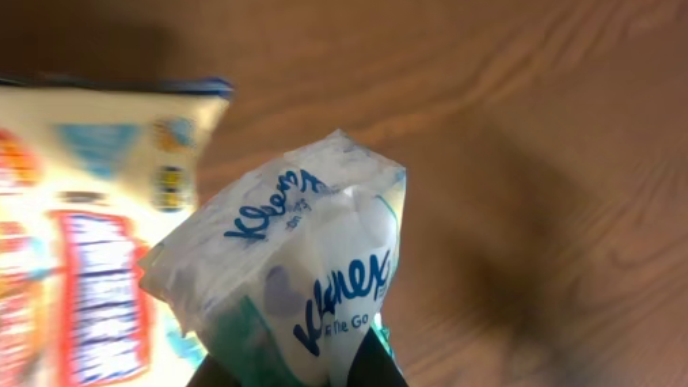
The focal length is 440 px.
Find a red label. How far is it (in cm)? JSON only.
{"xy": [107, 315], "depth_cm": 19.4}
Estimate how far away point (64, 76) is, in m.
0.234
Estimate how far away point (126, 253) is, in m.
0.200
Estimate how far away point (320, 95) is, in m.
0.298
